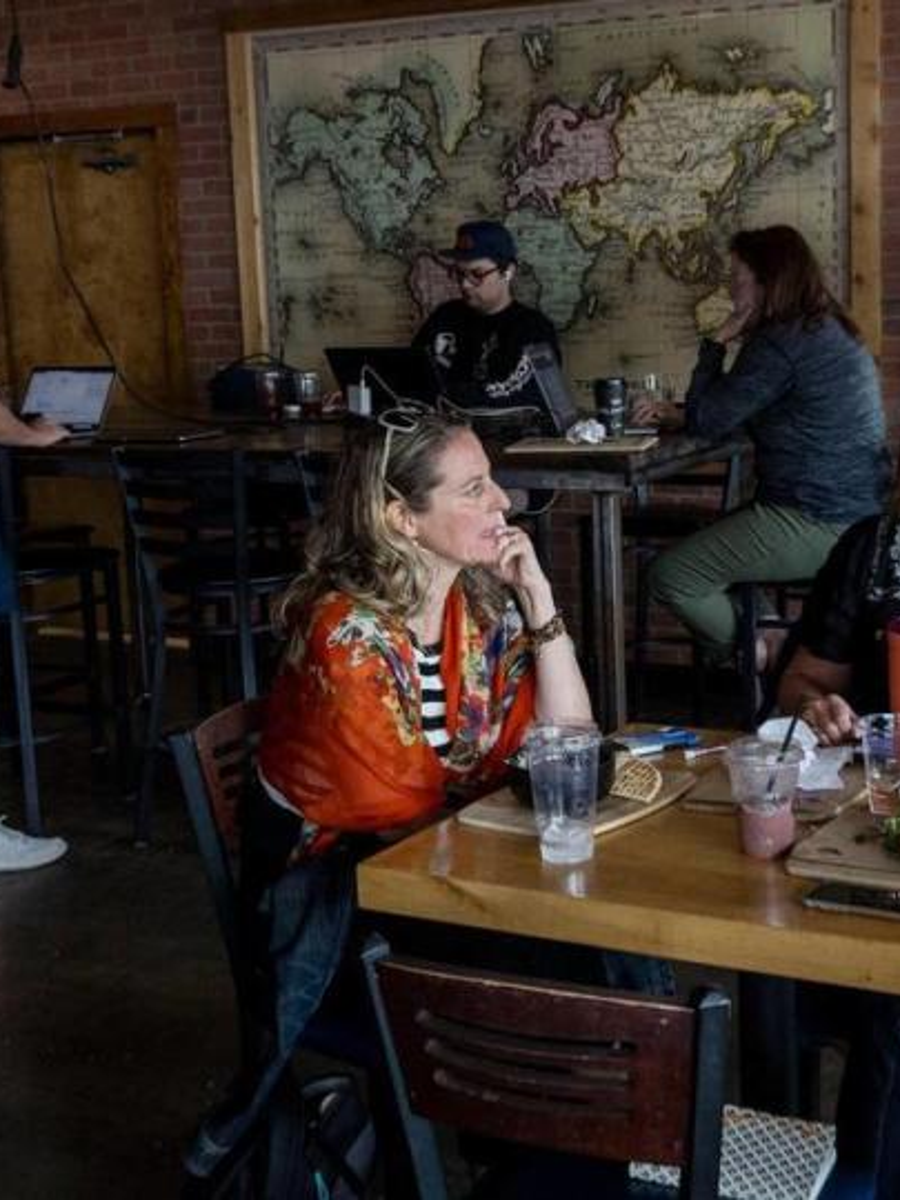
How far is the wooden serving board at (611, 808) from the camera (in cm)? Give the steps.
Endpoints: (456, 817), (694, 785)
Physical size ≈ 29.6 cm
Size in the image = sqrt((694 - 456)^2 + (817 - 785)^2) = 240 px
Focal length ≈ 1730 px
Distance = focal length * physical size / size in the image = 1730 * 29.6 / 240 = 213.4 cm
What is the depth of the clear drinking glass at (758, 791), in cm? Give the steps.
Endpoints: (762, 739), (756, 859)
Physical size ≈ 13.7 cm
Size in the image = sqrt((762 - 756)^2 + (859 - 739)^2) = 120 px
Distance = focal length * physical size / size in the image = 1730 * 13.7 / 120 = 197.5 cm
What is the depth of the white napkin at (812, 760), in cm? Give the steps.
Endpoints: (757, 734), (844, 784)
Physical size ≈ 13.4 cm
Size in the image = sqrt((844 - 757)^2 + (784 - 734)^2) = 100 px
Distance = focal length * physical size / size in the image = 1730 * 13.4 / 100 = 231.8 cm
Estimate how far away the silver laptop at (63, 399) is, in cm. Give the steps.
Endpoints: (21, 400), (111, 400)
Physical size ≈ 25.6 cm
Size in the image = 111 - 21 = 90 px
Distance = focal length * physical size / size in the image = 1730 * 25.6 / 90 = 492.1 cm
